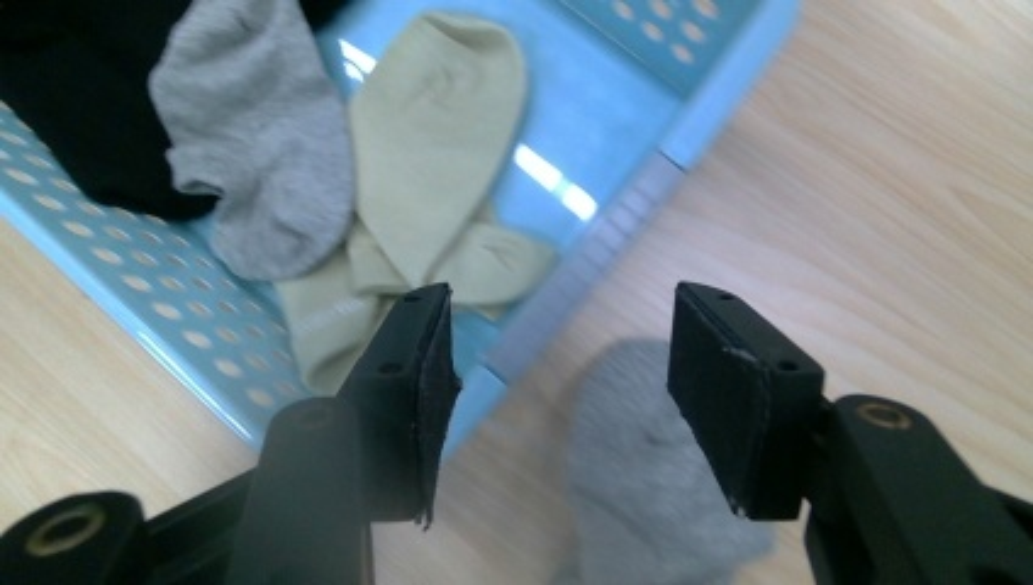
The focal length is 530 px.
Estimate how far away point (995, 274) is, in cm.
22.0
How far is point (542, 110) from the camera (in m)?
0.240
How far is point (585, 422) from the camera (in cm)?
21.4
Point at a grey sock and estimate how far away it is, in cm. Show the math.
Position in the image: (249, 103)
Edge pixels: (168, 158), (344, 112)
Span in the image = √((344 - 168)² + (158 - 112)²) = 182 px
Real span ≈ 7.9 cm
Distance = focal length × real span / span in the image = 530 × 7.9 / 182 = 23.0 cm
